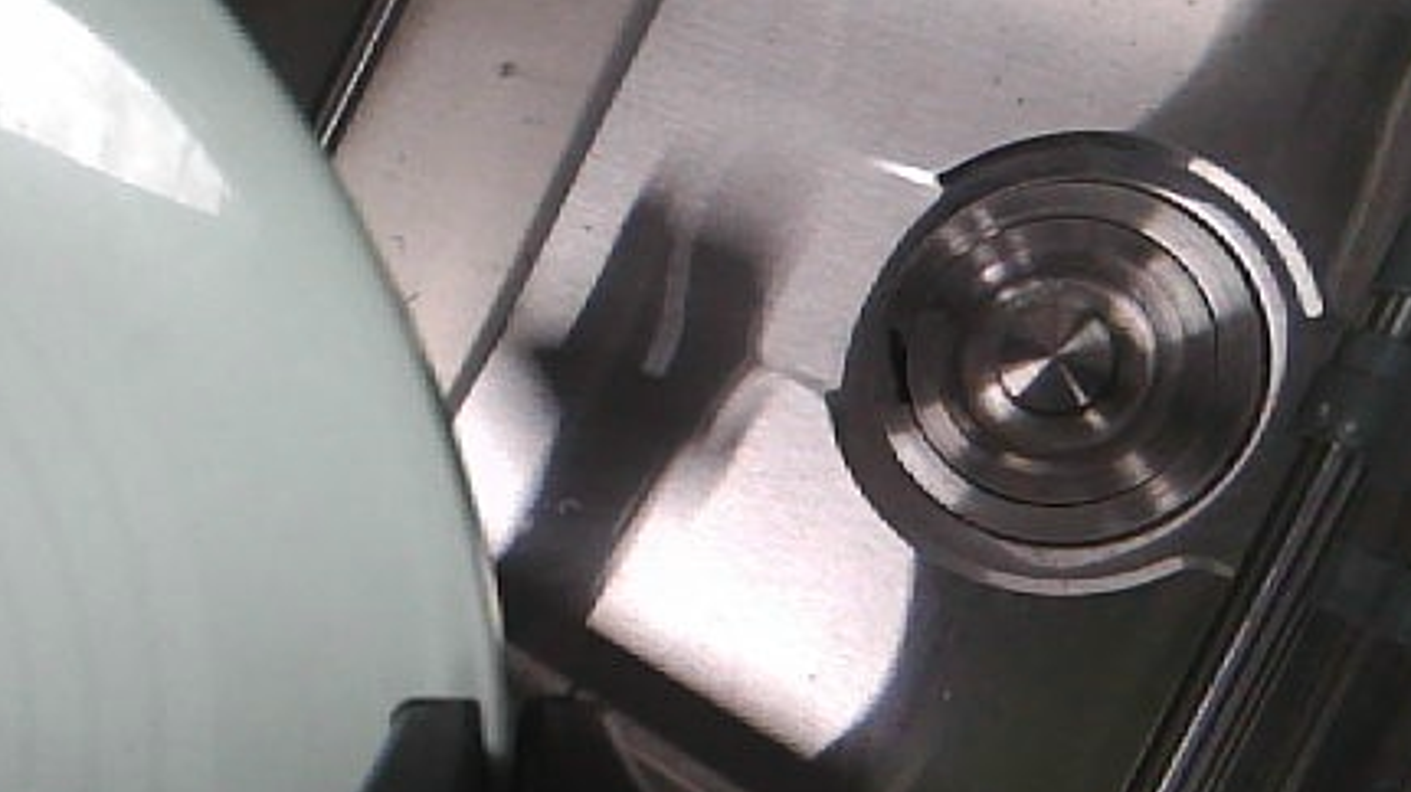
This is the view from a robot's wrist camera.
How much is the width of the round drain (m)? 0.112m
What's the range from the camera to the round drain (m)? 0.459m
